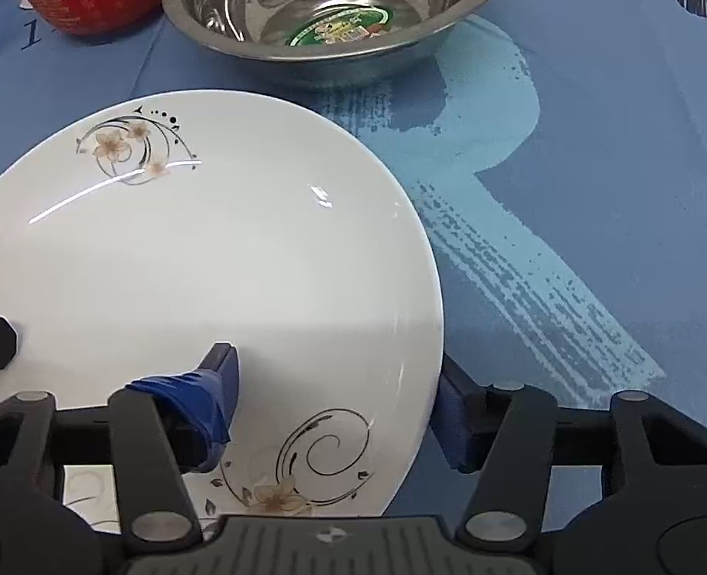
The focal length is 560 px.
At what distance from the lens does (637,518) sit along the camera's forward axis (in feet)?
0.191

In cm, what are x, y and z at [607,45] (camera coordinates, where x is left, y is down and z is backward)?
(-12.2, -11.1, -23.5)

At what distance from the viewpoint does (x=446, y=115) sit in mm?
222

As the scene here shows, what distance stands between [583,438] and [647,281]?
11.8 cm

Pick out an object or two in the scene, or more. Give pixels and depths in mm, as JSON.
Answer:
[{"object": "white plate", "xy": [181, 274], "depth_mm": 174}]

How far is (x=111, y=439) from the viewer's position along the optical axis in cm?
7.6

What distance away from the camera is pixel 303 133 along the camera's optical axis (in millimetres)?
162

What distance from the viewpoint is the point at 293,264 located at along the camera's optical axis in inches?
6.58

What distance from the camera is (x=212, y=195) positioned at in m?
0.177

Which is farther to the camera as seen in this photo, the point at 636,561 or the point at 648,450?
the point at 648,450

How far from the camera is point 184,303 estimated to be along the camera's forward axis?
0.558 feet

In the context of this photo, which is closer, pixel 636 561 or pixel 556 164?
pixel 636 561

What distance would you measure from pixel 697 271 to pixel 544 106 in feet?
0.302

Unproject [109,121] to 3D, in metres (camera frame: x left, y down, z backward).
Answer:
(0.082, -0.055, -0.175)

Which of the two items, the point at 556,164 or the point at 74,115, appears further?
the point at 74,115

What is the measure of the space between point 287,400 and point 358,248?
0.046m

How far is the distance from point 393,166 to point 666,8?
0.186 m

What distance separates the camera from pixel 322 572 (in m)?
0.054
